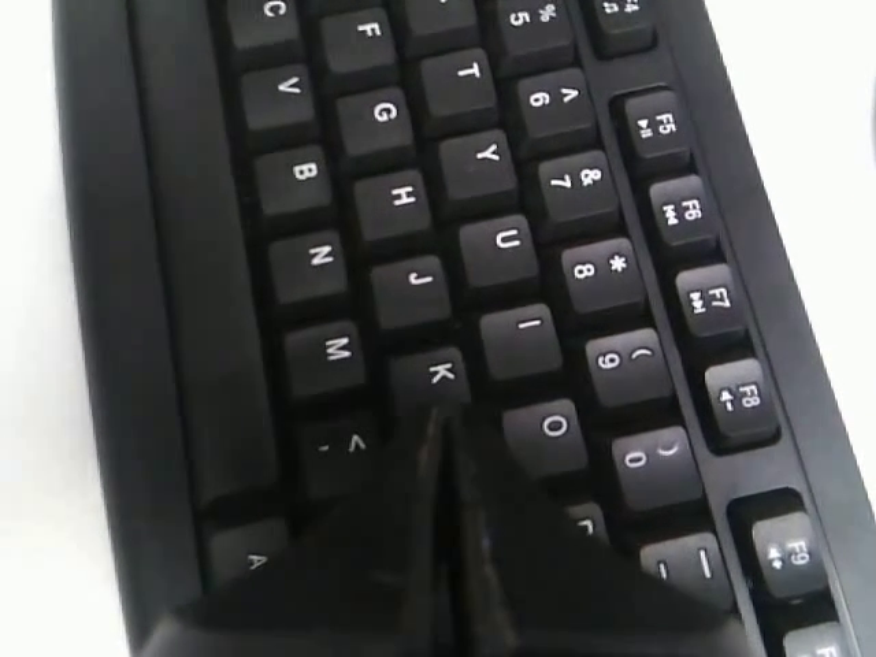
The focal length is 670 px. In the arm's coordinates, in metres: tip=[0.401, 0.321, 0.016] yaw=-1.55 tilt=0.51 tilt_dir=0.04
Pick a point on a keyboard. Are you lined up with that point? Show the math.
Keyboard: pixel (378, 211)
Going straight down, the gripper lands at: (445, 484)
Offset right in the picture ≈ -0.015 m
Offset up in the picture ≈ 0.053 m
Picture right, in the arm's axes = (cos(yaw), sin(yaw)) = (cos(-1.55), sin(-1.55)) = (0.021, -1.000)
Picture up, in the arm's axes = (-sin(yaw), cos(yaw)) = (1.000, 0.021)
Move = offset right × picture right + offset up × picture up = -0.015 × (0.021, -1.000) + 0.053 × (1.000, 0.021) = (0.053, 0.016) m
New position = tip + move = (0.401, 0.321) + (0.053, 0.016) = (0.454, 0.337) m
Length of the move = √(0.053² + 0.016²) = 0.055 m
Lined up (within 0.02 m)? 0.055 ≥ 0.02, so no
